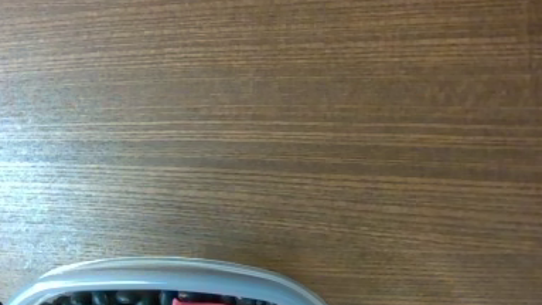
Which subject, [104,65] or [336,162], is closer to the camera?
[336,162]

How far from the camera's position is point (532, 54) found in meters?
0.247

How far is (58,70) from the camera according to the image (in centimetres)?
28.1

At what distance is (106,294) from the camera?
0.197 m

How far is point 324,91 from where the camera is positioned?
25.8cm

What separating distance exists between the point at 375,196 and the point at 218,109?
0.325 ft

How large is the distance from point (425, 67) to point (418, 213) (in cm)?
7.7

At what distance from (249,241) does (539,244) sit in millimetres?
145

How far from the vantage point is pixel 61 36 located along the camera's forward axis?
0.284 m

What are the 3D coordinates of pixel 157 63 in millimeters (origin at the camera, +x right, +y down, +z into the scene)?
(-68, -54, 273)

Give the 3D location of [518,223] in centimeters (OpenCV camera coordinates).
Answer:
(12.2, 3.5, 23.8)

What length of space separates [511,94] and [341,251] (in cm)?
11.8

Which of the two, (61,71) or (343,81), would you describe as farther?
(61,71)

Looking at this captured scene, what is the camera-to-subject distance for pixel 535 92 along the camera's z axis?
0.244 meters

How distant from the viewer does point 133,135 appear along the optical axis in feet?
0.883

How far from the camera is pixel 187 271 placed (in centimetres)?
18.3

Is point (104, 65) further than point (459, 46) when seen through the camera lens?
Yes

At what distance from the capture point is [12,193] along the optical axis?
275 mm

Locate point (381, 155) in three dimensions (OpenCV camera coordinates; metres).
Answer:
(0.058, 0.002, 0.250)

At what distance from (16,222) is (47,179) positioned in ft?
0.111

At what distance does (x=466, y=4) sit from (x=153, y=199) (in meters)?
0.201
